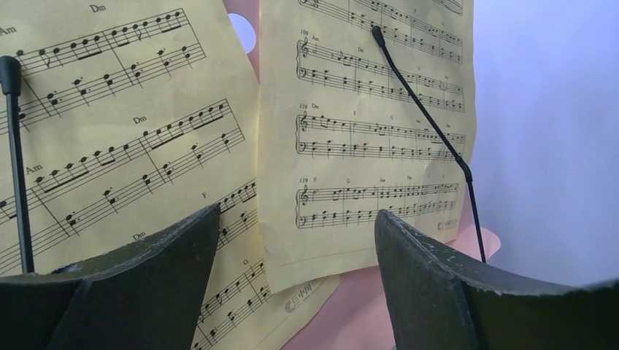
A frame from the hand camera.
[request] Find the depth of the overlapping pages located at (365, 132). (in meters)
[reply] 0.202 m.
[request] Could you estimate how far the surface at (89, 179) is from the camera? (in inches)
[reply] 4.8 in.
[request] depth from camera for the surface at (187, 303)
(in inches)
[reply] 4.4 in.
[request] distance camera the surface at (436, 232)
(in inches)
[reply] 10.1 in.
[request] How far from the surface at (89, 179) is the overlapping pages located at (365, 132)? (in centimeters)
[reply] 14.9 cm.
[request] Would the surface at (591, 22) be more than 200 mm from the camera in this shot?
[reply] Yes.
